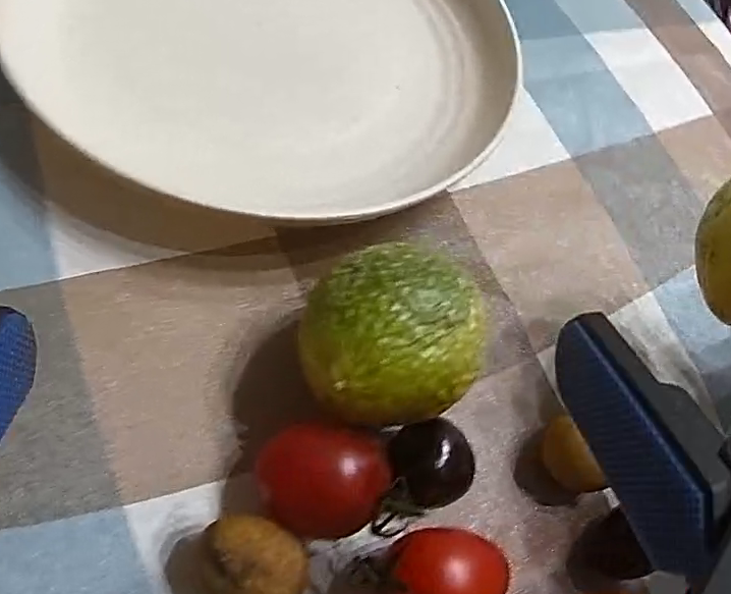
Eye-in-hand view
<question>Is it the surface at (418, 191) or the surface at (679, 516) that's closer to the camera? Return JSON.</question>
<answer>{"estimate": "surface at (679, 516)"}</answer>
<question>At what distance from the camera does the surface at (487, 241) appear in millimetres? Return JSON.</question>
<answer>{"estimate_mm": 213}</answer>
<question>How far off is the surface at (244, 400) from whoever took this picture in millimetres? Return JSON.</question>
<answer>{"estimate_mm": 165}</answer>
